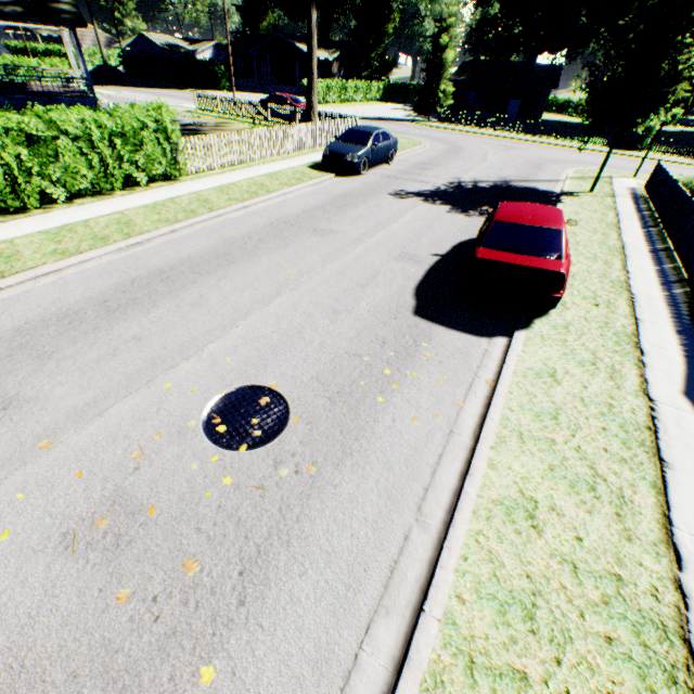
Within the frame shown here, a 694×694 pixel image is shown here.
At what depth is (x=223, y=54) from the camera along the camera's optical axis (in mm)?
65062

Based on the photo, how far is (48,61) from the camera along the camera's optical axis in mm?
32625

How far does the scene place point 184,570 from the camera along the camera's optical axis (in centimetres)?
324

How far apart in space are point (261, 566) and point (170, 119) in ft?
46.4

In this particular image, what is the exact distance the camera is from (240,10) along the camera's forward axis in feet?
206

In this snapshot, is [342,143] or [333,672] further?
[342,143]

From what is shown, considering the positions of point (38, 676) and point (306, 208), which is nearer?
point (38, 676)

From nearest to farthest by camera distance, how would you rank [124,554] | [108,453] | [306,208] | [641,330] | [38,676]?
1. [38,676]
2. [124,554]
3. [108,453]
4. [641,330]
5. [306,208]

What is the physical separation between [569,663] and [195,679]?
118 inches

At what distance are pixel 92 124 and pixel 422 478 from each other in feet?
43.2

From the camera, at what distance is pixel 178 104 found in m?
31.2

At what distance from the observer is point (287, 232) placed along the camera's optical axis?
9.85 metres

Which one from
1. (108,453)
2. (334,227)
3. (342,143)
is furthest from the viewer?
(342,143)

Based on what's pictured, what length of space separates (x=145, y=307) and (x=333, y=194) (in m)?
8.91

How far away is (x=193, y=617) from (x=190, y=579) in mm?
306

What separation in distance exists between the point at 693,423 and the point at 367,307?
5404mm

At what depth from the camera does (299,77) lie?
5325cm

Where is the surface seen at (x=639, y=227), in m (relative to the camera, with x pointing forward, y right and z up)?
(12.33, 10.38, 4.26)

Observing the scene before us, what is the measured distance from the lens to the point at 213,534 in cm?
351

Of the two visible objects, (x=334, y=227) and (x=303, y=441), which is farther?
(x=334, y=227)

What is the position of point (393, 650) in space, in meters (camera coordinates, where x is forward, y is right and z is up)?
(2.92, 0.39, -2.55)

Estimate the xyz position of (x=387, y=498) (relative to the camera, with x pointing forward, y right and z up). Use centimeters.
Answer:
(395, 46, -172)

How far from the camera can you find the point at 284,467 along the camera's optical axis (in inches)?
163
